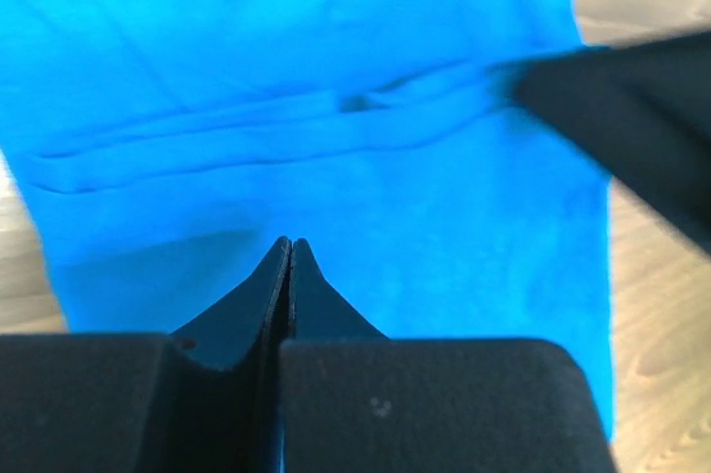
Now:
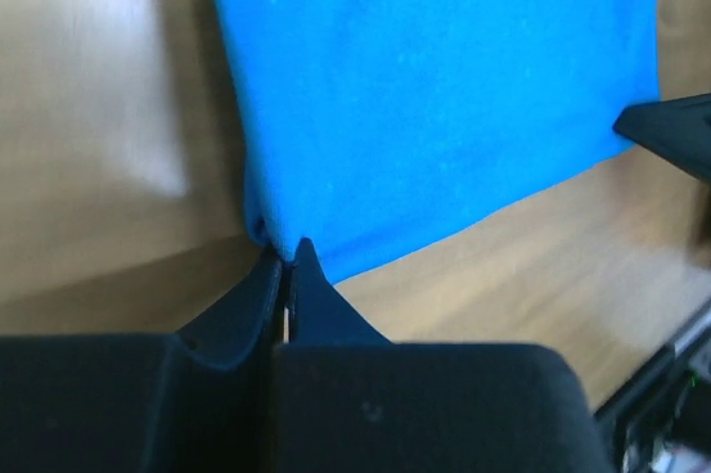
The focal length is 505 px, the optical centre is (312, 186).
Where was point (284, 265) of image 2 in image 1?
on the gripper
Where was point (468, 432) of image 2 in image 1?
on the gripper
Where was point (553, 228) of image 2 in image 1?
out of view
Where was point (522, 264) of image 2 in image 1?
out of view
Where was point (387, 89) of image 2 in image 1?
out of view
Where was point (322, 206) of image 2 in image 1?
out of view
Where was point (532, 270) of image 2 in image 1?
out of view
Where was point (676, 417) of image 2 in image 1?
out of view
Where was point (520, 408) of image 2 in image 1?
on the gripper
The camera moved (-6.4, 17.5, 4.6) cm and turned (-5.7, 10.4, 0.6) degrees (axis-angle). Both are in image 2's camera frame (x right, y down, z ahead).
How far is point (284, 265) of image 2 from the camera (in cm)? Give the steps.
Same point in image 1: it moves with the camera, so can't triangulate
Depth by eye ≈ 12.2 cm
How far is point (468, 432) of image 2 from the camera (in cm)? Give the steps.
Same point in image 1: it moves with the camera, so can't triangulate
Depth by eye ≈ 3.0 cm
